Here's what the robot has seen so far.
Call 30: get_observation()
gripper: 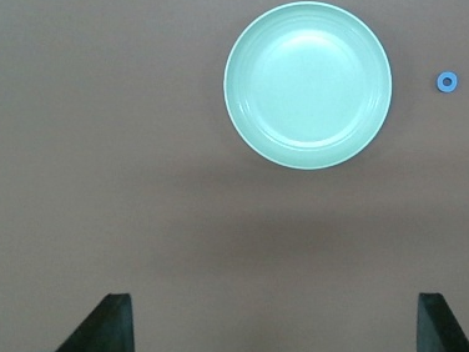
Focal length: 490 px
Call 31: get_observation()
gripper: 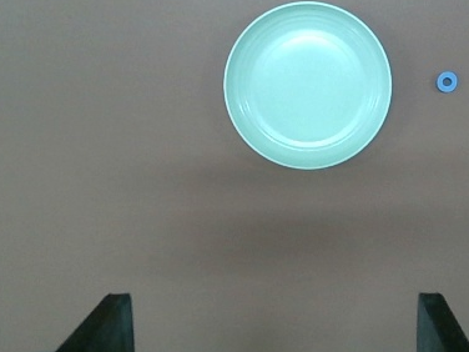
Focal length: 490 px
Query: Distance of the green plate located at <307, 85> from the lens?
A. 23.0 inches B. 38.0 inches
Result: A
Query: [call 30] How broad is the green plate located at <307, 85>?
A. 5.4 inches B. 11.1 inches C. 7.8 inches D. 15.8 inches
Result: C
